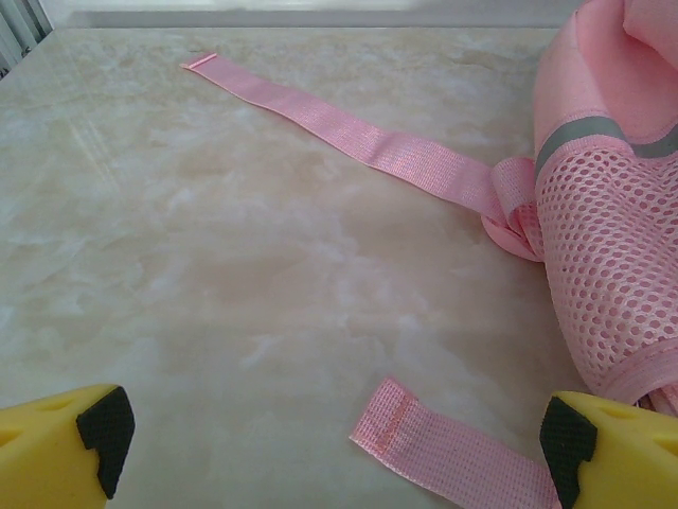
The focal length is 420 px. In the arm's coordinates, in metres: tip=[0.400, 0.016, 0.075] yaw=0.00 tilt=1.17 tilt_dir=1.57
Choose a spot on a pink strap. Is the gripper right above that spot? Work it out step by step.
Pink strap: pixel (446, 456)
Going straight down, the gripper lands at: (332, 478)
Error right in the picture ≈ 0.039 m
Error up in the picture ≈ 0.007 m
Picture right, in the arm's axes = (cos(yaw), sin(yaw)) = (cos(0.00), sin(0.00)) = (1.000, 0.000)
Picture up, in the arm's axes = (-sin(yaw), cos(yaw)) = (0.000, 1.000)
Move = error right · picture right + error up · picture up = 0.039 · (1.000, 0.000) + 0.007 · (0.000, 1.000) = (0.039, 0.007) m
New position = tip + move = (0.400, 0.016) + (0.039, 0.007) = (0.439, 0.023) m
Distance to move = √(0.039² + 0.007²) = 0.040 m
Lined up (within 0.02 m)? 0.040 ≥ 0.02, so no
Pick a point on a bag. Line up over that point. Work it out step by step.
Bag: pixel (589, 209)
Going straight down, the gripper lands at: (332, 478)
Error right in the picture ≈ 0.080 m
Error up in the picture ≈ 0.063 m
Picture right, in the arm's axes = (cos(yaw), sin(yaw)) = (cos(0.00), sin(0.00)) = (1.000, 0.000)
Picture up, in the arm's axes = (-sin(yaw), cos(yaw)) = (0.000, 1.000)
Move = error right · picture right + error up · picture up = 0.080 · (1.000, 0.000) + 0.063 · (0.000, 1.000) = (0.080, 0.063) m
New position = tip + move = (0.400, 0.016) + (0.080, 0.063) = (0.480, 0.079) m
Distance to move = √(0.080² + 0.063²) = 0.102 m
Lined up before moving (within 0.02 m)? 0.102 ≥ 0.02, so no
